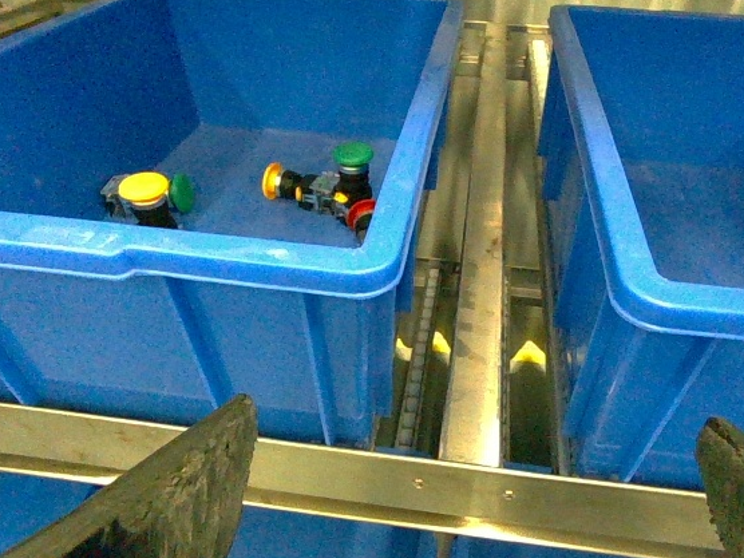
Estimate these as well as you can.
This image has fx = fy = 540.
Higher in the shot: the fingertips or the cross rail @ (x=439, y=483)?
The fingertips

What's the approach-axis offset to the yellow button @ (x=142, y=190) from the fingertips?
0.367m

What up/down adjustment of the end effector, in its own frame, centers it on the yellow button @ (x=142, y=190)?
Down 0.075m

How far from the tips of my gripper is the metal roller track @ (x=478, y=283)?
0.325m

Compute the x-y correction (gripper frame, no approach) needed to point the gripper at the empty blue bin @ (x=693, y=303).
Right 0.101m, down 0.038m

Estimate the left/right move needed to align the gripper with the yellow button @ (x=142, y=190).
Left 0.250m

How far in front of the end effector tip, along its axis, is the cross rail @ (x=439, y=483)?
0.150m

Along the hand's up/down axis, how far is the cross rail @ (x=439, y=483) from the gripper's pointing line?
Down 0.190m

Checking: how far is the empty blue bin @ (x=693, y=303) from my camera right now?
0.215m

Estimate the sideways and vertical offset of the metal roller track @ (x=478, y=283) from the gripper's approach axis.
Right 0.035m, down 0.128m

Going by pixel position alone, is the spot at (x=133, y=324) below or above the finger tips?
Above

